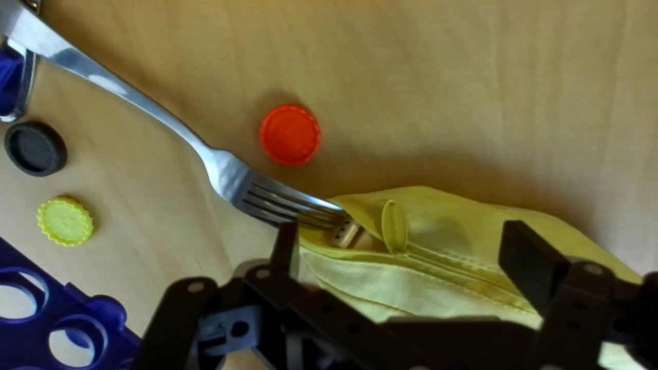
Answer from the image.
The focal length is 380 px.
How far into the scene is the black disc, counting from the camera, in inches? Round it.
8

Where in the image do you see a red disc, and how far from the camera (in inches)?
(290,134), 8 inches

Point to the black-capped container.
Black-capped container not found

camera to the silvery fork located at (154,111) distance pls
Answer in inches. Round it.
8

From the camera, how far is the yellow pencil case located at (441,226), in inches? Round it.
7

